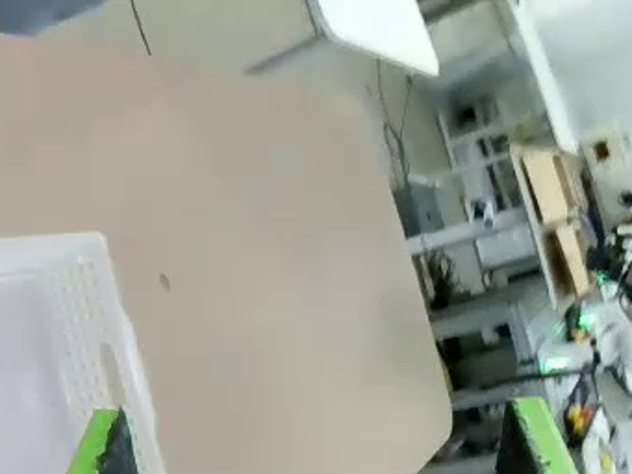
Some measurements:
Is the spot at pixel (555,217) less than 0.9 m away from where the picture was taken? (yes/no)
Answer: No.
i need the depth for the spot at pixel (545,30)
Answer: 368.7 cm or so.
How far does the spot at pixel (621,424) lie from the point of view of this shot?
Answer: Close to 225.4 cm.
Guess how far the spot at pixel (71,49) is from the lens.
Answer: Roughly 58.5 cm from the viewpoint.
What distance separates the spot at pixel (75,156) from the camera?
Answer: Its depth is about 56.2 cm.
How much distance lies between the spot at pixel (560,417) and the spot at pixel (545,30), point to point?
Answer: Approximately 240.0 cm.
